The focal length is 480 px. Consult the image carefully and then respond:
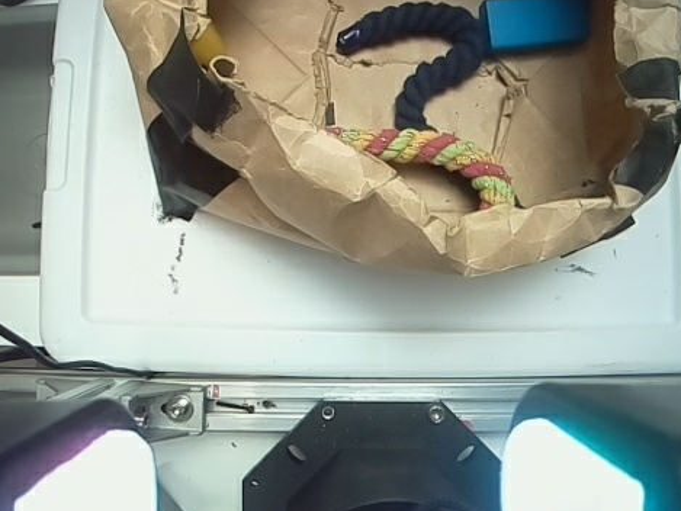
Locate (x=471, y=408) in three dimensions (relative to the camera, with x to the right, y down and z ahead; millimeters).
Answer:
(80, 94, 295)

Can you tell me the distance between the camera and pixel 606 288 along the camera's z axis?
0.982 ft

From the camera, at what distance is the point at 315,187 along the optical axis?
6.99 inches

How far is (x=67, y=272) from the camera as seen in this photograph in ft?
0.96

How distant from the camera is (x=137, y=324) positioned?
290 millimetres

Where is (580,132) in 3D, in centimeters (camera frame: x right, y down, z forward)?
(15.4, -7.9, 30.9)

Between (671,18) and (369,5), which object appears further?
(369,5)

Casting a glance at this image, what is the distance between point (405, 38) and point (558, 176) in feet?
0.43

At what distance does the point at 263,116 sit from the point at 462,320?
0.18 meters

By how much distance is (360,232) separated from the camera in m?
0.19

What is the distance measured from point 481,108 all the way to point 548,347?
0.15 metres

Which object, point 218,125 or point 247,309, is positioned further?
point 247,309

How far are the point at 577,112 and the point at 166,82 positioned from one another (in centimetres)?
25.6

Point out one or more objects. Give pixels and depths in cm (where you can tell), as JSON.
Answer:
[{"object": "white board", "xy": [381, 296], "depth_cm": 29.4}, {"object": "yellow duck", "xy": [209, 45]}]

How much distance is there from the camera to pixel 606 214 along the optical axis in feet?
0.63

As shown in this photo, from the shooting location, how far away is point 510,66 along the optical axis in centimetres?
30.8

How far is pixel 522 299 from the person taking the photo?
0.30 metres
